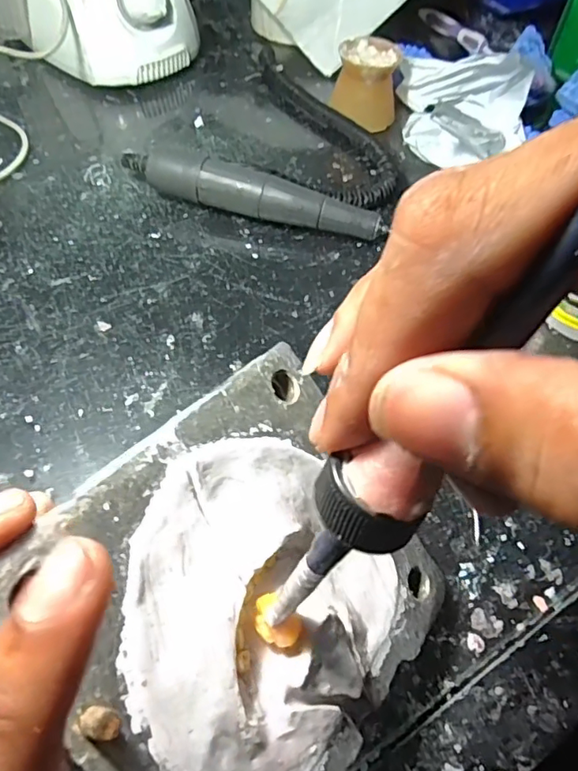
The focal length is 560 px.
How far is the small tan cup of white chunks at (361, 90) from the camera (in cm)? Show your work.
Opposite edges: (370, 36), (370, 133)
True span ≈ 7.2 cm
Span in pixels = 133 - 36 = 97 px
Depth = focal length × true span / span in pixels = 560 × 7.2 / 97 = 41.6 cm
